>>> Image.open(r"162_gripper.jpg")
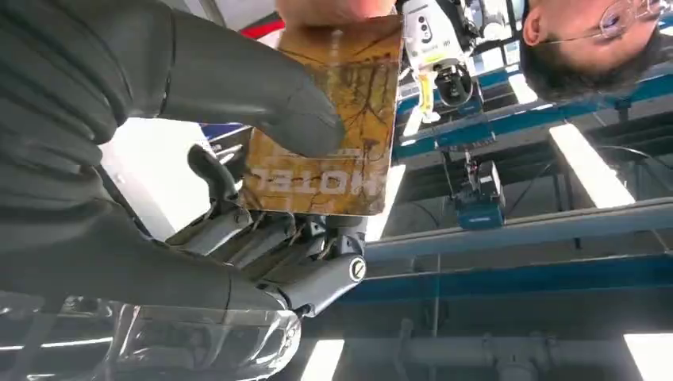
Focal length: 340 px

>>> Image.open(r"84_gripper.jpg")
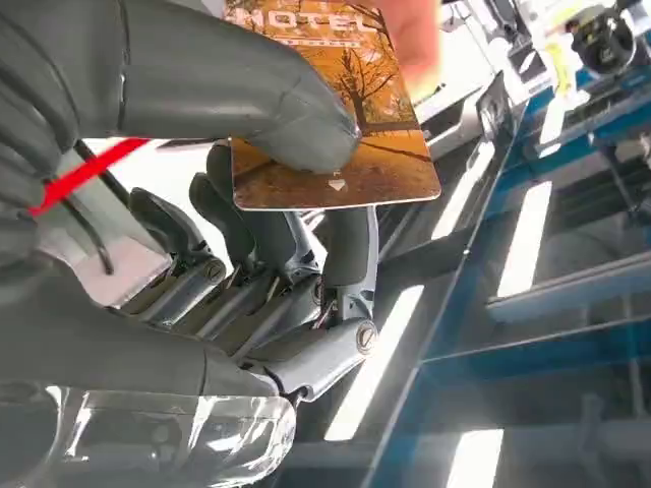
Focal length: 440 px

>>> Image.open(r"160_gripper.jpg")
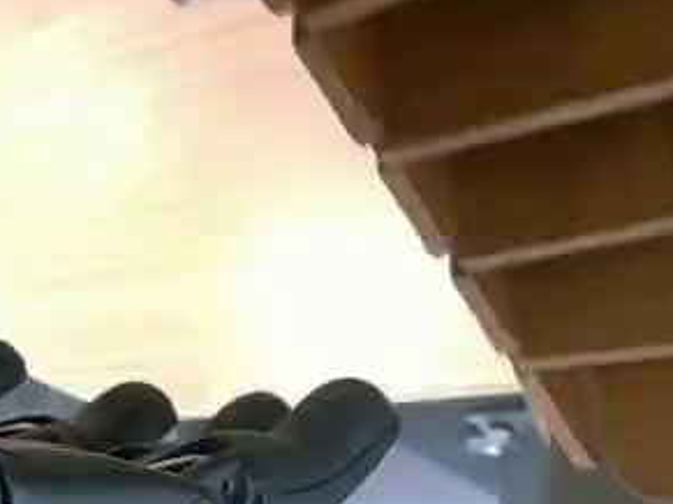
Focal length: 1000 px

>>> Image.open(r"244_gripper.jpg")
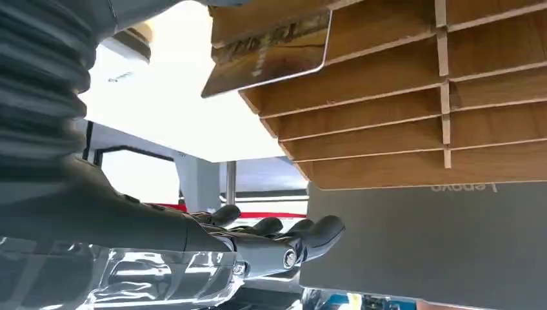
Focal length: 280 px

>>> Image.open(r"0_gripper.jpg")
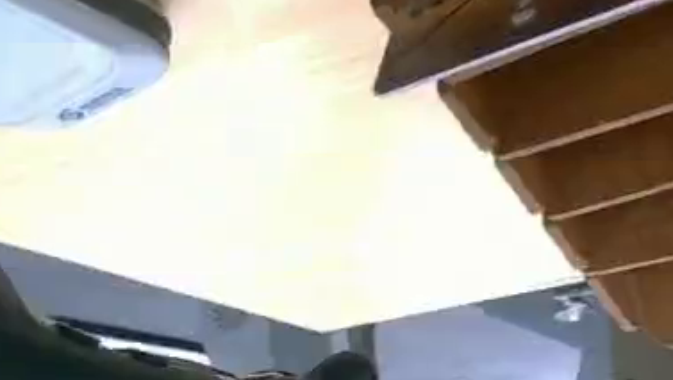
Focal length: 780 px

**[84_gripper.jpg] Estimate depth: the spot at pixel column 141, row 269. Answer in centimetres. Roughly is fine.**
150 cm

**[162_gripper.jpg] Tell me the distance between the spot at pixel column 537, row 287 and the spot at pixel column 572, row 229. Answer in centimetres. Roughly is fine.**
48 cm

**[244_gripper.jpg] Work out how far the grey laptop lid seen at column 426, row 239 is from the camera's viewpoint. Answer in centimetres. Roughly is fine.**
30 cm

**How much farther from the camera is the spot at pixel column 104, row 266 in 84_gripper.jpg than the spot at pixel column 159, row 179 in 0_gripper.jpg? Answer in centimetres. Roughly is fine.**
100 cm

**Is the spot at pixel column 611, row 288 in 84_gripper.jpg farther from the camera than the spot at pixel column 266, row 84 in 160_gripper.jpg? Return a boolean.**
True

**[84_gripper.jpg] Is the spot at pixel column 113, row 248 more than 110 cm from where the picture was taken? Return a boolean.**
True

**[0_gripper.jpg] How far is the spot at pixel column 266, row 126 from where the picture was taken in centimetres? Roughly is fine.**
38 cm

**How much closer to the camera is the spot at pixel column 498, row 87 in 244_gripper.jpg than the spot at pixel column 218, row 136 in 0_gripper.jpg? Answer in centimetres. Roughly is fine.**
25 cm

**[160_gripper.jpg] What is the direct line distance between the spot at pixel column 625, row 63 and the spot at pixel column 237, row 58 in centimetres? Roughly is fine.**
18 cm

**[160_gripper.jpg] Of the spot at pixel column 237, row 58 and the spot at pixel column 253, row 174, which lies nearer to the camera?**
The spot at pixel column 237, row 58

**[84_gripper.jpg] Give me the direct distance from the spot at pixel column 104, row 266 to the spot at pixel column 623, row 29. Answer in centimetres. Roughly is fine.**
213 cm

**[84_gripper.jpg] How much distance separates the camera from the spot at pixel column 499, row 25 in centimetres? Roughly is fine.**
185 cm

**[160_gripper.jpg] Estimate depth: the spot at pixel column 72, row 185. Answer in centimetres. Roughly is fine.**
38 cm

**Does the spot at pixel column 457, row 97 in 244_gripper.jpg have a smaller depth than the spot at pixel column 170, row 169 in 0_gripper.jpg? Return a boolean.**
True

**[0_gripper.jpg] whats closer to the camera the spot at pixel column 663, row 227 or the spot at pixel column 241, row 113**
The spot at pixel column 663, row 227

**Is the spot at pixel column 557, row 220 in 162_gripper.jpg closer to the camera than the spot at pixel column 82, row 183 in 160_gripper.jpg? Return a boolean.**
False

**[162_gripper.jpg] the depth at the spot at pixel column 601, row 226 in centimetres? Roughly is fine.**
211 cm

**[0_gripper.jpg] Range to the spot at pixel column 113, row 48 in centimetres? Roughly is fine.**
28 cm

